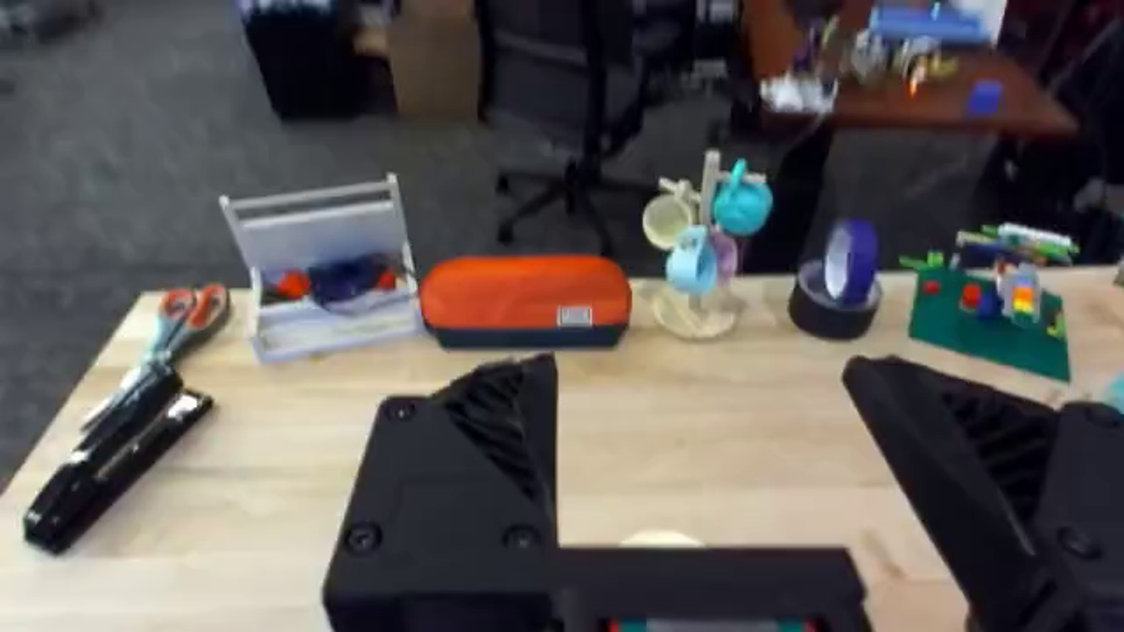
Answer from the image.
<question>What is the depth value of the orange pouch, in centimetres? Digits only.</question>
<answer>69.2</answer>
<question>I'd like the real length of the orange pouch, please. I need it in centimetres. Digits only.</question>
<answer>23.1</answer>
<question>is the orange pouch thinner than 7 centimetres across
Yes or no?</question>
<answer>no</answer>
